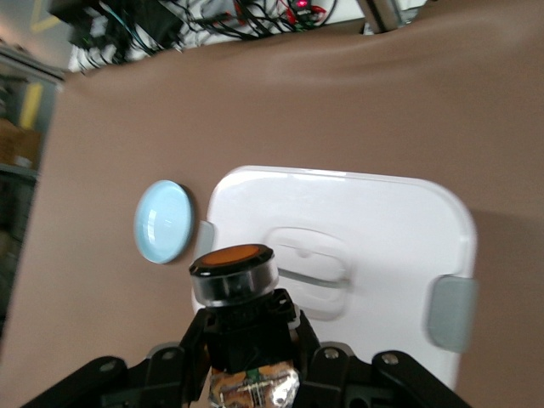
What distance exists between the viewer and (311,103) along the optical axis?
587mm

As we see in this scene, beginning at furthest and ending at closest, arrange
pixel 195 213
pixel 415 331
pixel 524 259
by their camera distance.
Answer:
1. pixel 195 213
2. pixel 524 259
3. pixel 415 331

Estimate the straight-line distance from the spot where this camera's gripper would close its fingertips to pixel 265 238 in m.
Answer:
0.248

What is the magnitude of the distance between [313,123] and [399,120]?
14.8cm

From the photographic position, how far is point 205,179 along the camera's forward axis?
0.706 meters

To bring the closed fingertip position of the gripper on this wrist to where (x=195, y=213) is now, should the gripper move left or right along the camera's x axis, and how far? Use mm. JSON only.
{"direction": "left", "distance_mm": 159}

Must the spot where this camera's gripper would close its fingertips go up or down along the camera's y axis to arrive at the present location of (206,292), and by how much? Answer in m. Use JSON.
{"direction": "up", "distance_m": 0.027}

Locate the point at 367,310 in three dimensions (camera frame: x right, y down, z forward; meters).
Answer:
(0.094, 0.106, 0.330)

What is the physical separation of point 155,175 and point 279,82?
0.381 meters

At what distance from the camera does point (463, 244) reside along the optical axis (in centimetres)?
29.4

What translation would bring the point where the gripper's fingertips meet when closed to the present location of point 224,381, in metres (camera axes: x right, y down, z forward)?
(-0.008, 0.008, -0.038)

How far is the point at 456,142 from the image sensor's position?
449 millimetres

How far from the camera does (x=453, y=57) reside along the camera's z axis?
0.466 m

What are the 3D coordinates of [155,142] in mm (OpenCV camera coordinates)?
(-299, -159, 825)

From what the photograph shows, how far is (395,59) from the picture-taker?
1.671ft

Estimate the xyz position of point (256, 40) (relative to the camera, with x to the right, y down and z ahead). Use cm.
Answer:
(-3.7, -34.5, 68.4)

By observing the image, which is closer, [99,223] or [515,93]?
[515,93]

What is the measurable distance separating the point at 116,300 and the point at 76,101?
71.5 centimetres

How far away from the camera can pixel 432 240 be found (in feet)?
1.007

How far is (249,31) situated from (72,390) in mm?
731

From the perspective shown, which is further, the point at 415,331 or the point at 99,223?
the point at 99,223

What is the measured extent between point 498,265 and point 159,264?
642 mm

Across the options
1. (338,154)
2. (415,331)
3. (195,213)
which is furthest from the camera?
(195,213)

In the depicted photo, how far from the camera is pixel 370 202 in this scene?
0.344 m

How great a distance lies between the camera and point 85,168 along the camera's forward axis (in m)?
1.005

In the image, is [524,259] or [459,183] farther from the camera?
[459,183]

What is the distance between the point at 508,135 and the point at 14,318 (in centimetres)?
146.7
